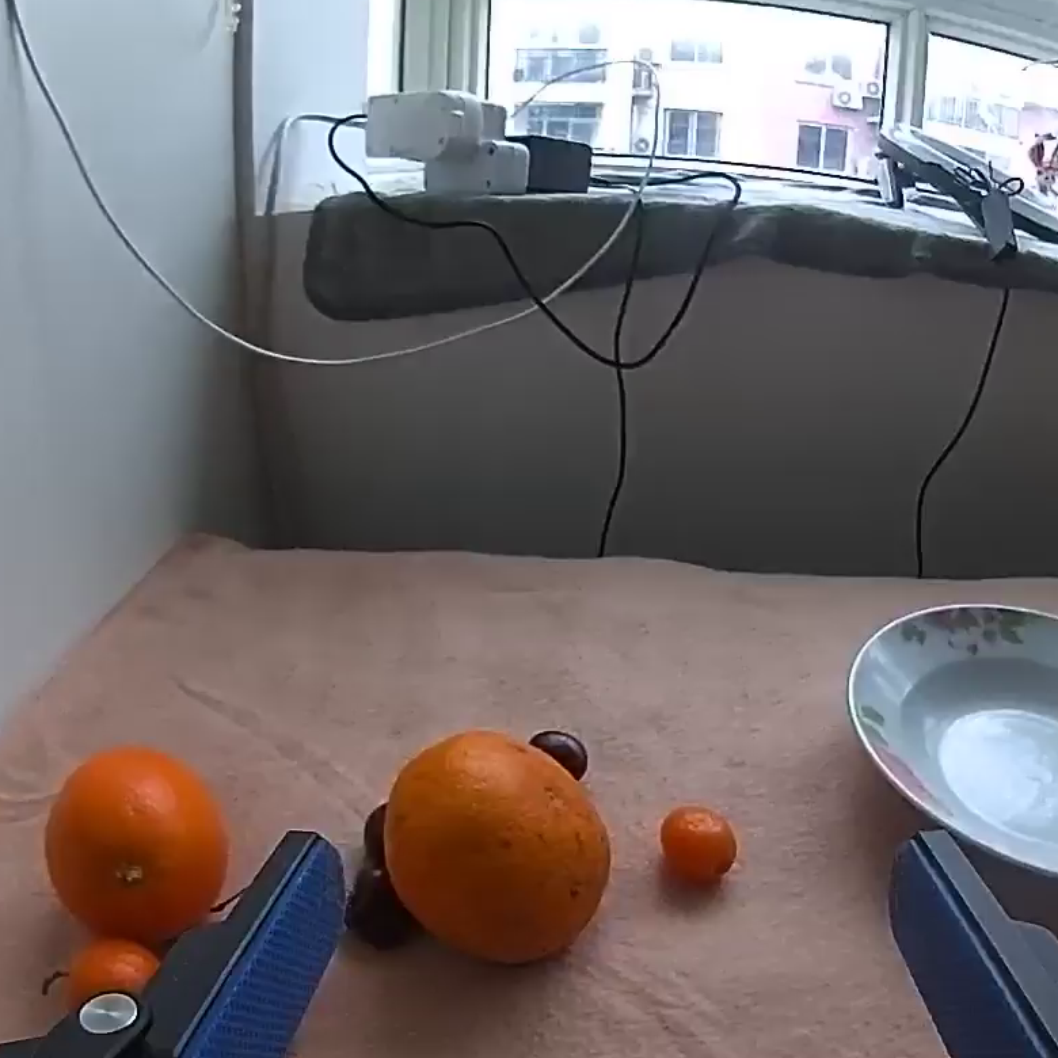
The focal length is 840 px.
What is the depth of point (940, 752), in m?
0.331
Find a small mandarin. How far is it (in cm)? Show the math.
Pixel: (699, 844)
Opposite edges: (698, 806), (698, 891)
Apparent span = 891 - 806 = 85 px
Actual span ≈ 3.0 cm
Distance from the camera = focal length × actual span / apparent span = 840 × 3.0 / 85 = 29.6 cm
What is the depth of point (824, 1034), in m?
0.224
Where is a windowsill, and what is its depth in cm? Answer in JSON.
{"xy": [771, 227], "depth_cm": 49.9}
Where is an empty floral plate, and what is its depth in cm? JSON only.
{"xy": [1042, 758], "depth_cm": 32.9}
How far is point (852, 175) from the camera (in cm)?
118.8
